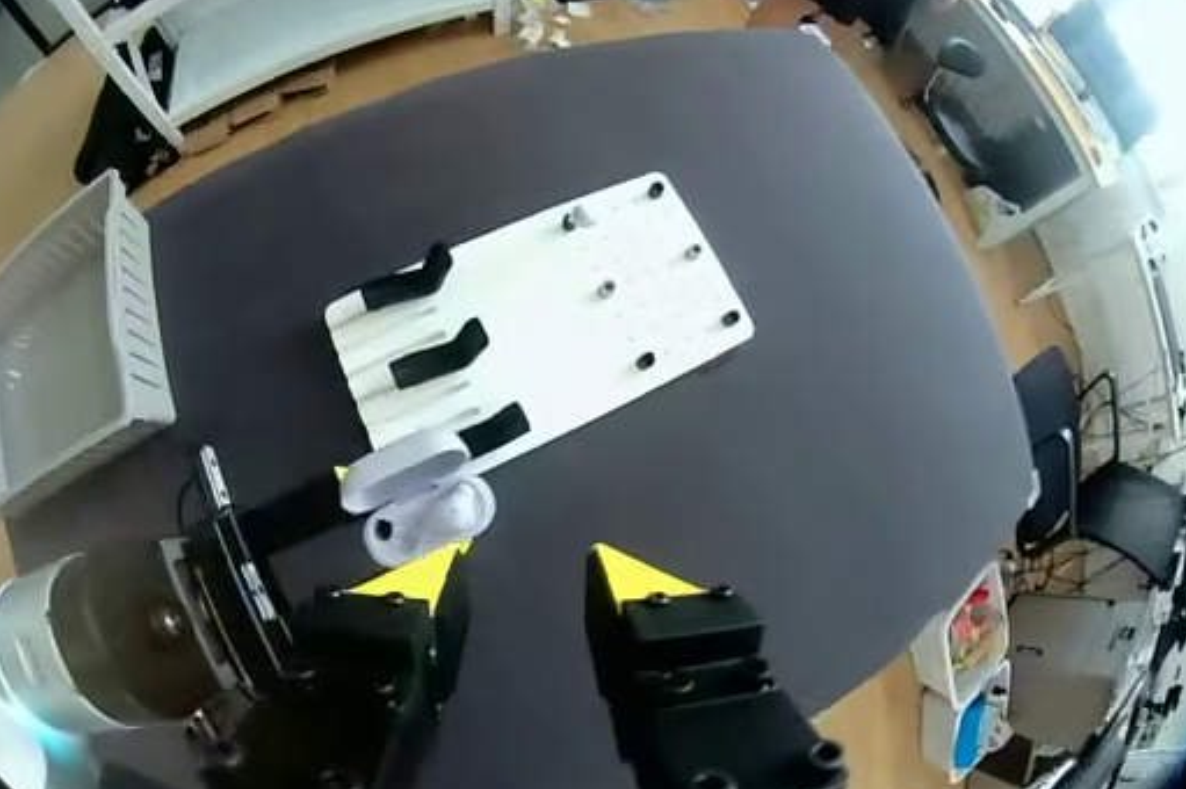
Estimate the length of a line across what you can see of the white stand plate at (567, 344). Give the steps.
Real size ~ 16.0 cm
Edge pixels: (494, 230), (580, 425)
Apparent size = sqrt((580 - 494)**2 + (425 - 230)**2) = 213 px
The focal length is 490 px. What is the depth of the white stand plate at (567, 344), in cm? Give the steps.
Depth = focal length * real size / apparent size = 490 * 16.0 / 213 = 36.8 cm
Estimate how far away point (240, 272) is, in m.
0.35
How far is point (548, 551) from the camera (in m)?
0.33
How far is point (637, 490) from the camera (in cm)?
33.8
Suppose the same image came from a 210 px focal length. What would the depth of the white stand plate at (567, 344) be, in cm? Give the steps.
Depth = focal length * real size / apparent size = 210 * 16.0 / 213 = 15.8 cm
